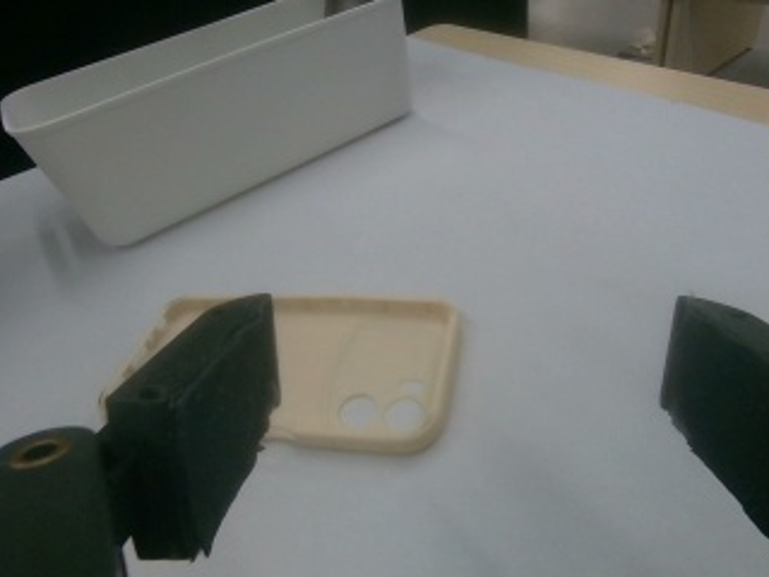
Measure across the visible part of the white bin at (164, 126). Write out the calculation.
Real size: about 25.8 cm
Opposite edges: (49, 175), (405, 52)
Size in pixels = sqrt((405 - 49)^2 + (175 - 52)^2) = 377 px
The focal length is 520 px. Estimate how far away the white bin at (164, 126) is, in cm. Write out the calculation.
Depth = focal length * real size / size in pixels = 520 * 25.8 / 377 = 35.6 cm
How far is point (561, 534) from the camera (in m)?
0.18
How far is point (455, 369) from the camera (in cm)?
24.2
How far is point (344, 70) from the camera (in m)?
0.38
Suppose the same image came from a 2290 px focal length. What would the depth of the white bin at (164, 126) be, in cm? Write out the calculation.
Depth = focal length * real size / size in pixels = 2290 * 25.8 / 377 = 156.7 cm
